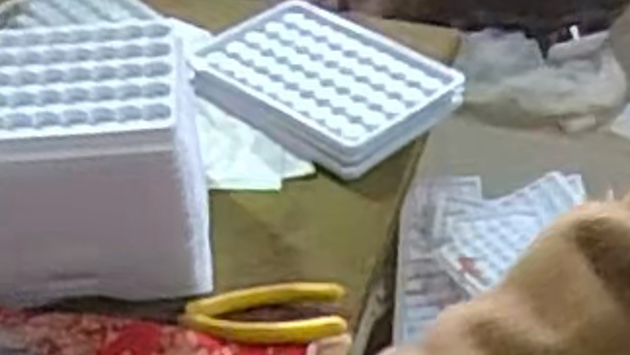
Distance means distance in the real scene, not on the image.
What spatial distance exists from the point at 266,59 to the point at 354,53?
49mm

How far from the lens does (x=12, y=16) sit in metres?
0.702

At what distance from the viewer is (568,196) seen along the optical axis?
45.45 inches

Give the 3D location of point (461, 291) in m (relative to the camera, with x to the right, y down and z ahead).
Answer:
(0.129, 0.101, 1.051)

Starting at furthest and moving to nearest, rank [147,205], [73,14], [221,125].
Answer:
[73,14]
[221,125]
[147,205]

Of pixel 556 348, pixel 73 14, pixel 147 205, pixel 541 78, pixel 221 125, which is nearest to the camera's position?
pixel 556 348

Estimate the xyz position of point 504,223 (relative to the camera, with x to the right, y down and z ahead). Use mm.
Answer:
(177, 43, 1113)

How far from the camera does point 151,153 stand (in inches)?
18.45

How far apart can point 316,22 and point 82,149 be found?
0.246 meters

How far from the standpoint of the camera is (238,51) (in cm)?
64.6

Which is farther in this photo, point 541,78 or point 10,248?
point 541,78

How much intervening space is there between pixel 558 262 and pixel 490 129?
1.492 m

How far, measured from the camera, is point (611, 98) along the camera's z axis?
1.870 meters

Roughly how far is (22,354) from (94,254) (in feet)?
0.173

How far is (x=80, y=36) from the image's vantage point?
52.0 cm

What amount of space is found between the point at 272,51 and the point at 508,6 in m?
1.235

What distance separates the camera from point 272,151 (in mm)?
605

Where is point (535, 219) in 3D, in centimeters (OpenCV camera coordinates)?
(20.9, 4.0, 112.9)

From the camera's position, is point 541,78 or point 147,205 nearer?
point 147,205

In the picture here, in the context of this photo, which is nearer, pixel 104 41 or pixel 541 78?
pixel 104 41

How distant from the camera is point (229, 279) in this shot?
55.2cm

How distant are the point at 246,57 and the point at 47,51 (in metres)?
0.156

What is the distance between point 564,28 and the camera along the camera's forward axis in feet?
6.036
